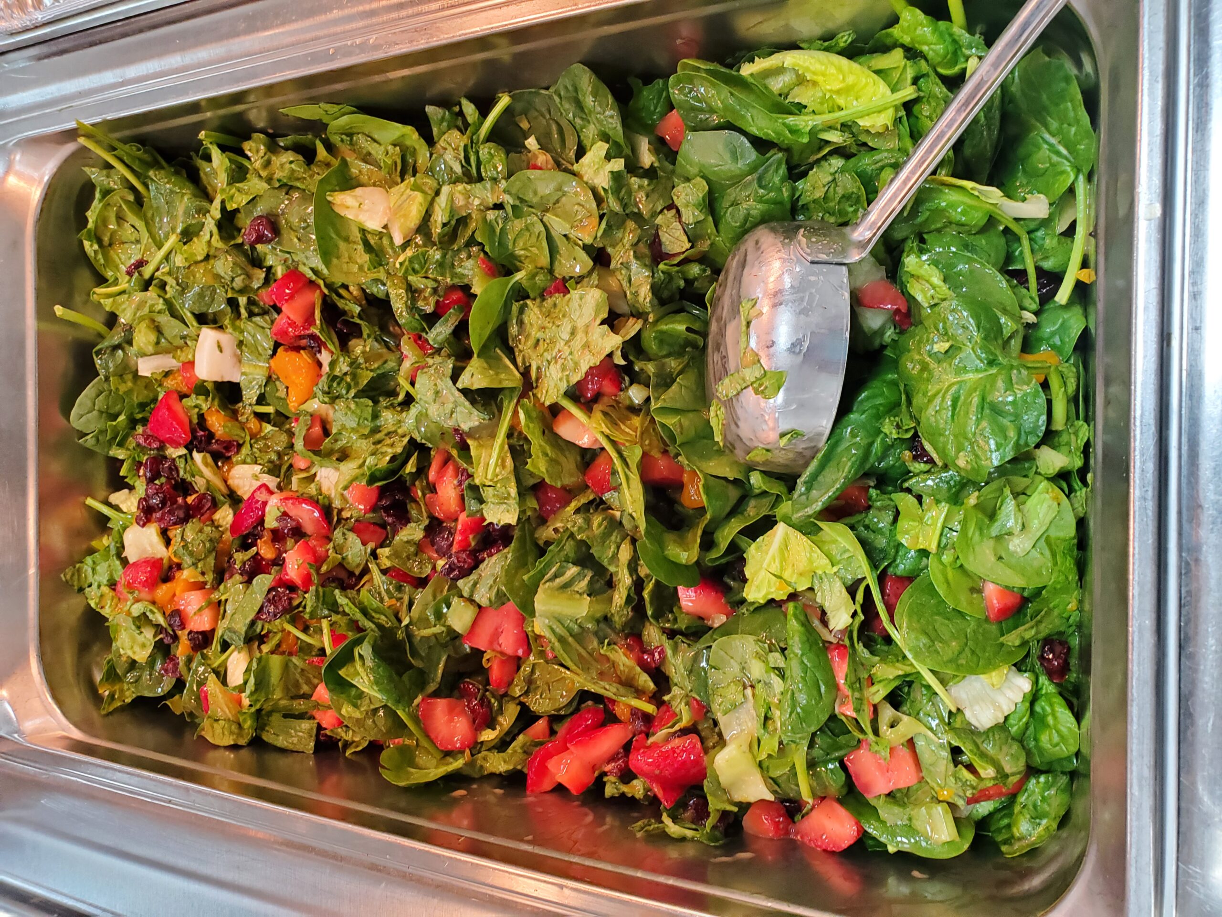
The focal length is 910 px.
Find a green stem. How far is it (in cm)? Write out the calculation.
Position in the image: (1077, 237)
Endpoints: (1063, 304), (1085, 175)
Apparent size = √((1085 − 1063)² + (304 − 175)²) = 131 px
Actual size ≈ 4.3 cm
Distance = focal length × actual size ÷ apparent size = 910 × 4.3 ÷ 131 = 29.9 cm
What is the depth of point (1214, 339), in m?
0.262
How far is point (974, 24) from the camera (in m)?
0.308
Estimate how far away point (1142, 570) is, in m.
0.269
